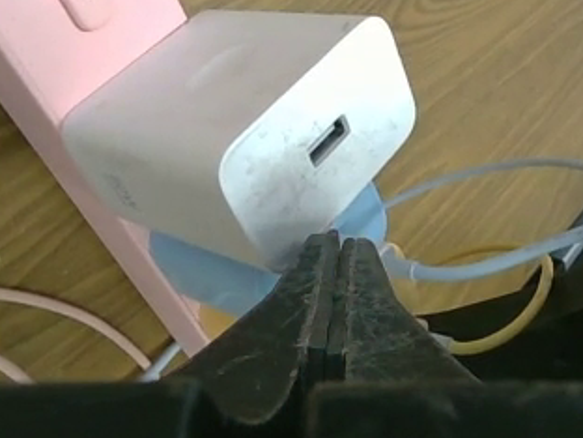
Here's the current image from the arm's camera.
<question>From this vantage point, how far off is pixel (185, 6)? Give it in inches.</question>
<answer>8.5 inches</answer>
<question>Which is nearest the camera out of pixel (284, 165) and pixel (453, 160)?</question>
<answer>pixel (284, 165)</answer>
<question>Determine whether pixel (421, 17) is positioned farther from the camera than pixel (120, 178).</question>
<answer>yes</answer>
<question>Work out how far pixel (90, 126) is from the camera's viewpoint. Give it in inches.</question>
<answer>6.1 inches</answer>
<question>What's the depth to pixel (223, 219)? Give it in inches.</question>
<answer>5.4 inches</answer>
<question>How far do you reckon pixel (120, 178) is from pixel (421, 17)? Give it in inches.</question>
<answer>7.0 inches</answer>
<question>For the log: distance between pixel (185, 6) and pixel (453, 160)? Give it in inches.</question>
<answer>6.3 inches</answer>
<question>What is the direct line distance between pixel (90, 126) and pixel (223, 219)? Give it in inches.</question>
<answer>1.5 inches</answer>
